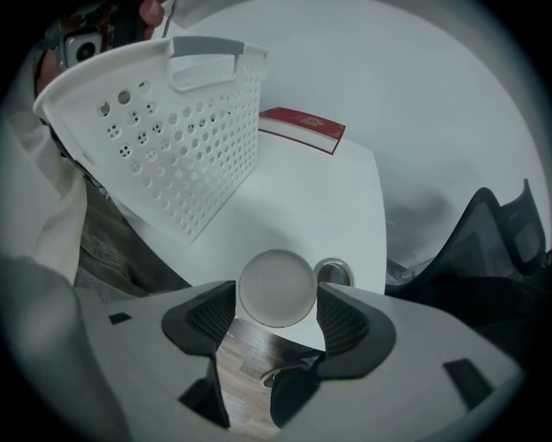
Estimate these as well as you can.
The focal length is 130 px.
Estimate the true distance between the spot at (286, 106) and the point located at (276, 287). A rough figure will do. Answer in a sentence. The estimated distance from the point located at (276, 287) to the spot at (286, 106) is 71 centimeters.
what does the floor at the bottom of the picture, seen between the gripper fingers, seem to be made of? wood or wood-look planks
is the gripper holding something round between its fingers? yes, there's a round, pale object between the gripper's fingers.
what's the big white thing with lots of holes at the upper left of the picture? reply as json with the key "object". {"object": "laundry basket"}
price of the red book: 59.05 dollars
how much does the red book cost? the red book costs 59.05 dollars.
